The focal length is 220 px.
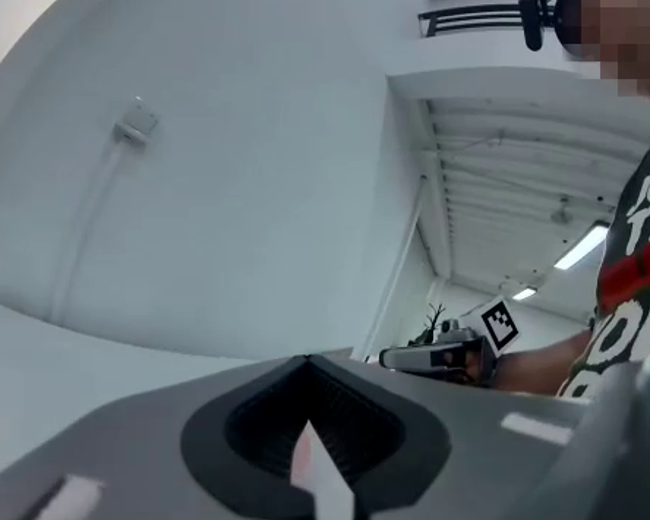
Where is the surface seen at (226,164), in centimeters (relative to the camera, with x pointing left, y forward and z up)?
(28.4, 57.1, 27.6)

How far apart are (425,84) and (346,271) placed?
1.236 meters

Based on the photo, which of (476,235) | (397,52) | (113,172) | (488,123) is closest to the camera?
(113,172)

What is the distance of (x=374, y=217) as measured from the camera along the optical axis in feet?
4.554

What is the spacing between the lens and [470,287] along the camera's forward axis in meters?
4.592

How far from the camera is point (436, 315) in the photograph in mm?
3192

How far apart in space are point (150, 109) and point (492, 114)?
6.512ft

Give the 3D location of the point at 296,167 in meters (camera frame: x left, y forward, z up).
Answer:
(0.105, 0.783, 0.347)

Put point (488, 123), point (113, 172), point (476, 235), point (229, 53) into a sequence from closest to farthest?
point (113, 172)
point (229, 53)
point (488, 123)
point (476, 235)

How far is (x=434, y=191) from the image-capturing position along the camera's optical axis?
2183mm

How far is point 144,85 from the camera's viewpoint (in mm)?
334

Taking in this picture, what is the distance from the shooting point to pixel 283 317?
942 mm

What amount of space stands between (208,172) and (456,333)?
0.662m

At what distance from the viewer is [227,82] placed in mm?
488

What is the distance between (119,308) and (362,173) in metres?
1.190

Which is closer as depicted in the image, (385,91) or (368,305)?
(385,91)

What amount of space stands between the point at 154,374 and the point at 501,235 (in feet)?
12.313

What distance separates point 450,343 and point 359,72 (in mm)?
1249

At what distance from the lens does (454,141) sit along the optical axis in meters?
1.667

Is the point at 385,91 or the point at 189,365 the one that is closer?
the point at 189,365

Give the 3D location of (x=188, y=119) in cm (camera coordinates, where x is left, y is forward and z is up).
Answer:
(34.9, 44.7, 36.1)

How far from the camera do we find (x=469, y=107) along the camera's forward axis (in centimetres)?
128.9
